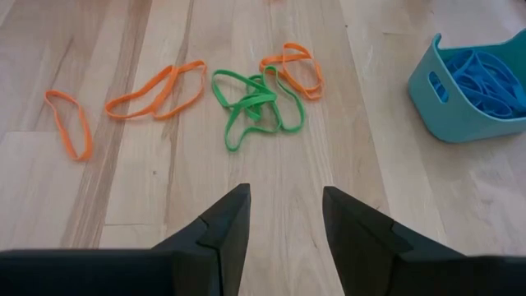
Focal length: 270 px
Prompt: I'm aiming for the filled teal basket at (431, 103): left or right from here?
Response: right

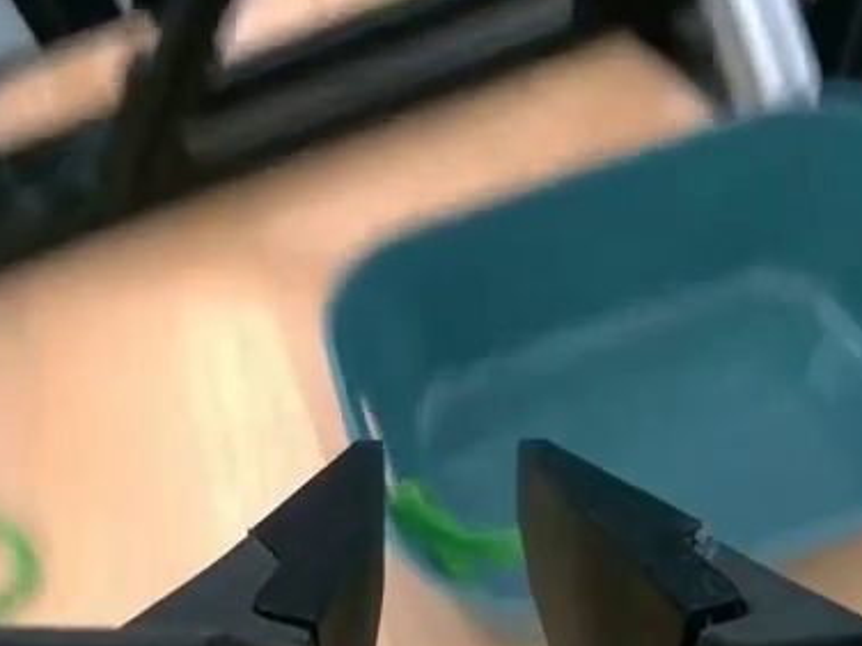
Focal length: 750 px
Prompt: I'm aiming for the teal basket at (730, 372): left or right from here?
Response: right

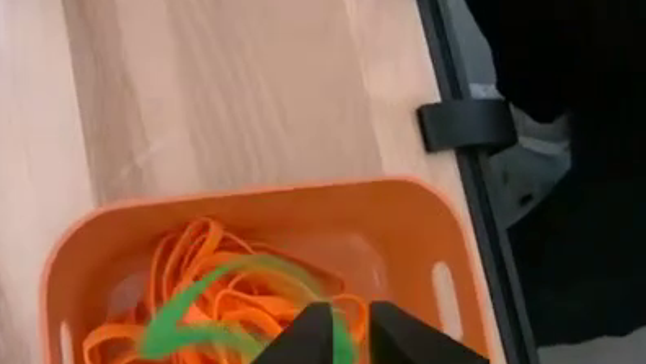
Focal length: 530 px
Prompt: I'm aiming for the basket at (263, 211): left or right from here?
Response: left

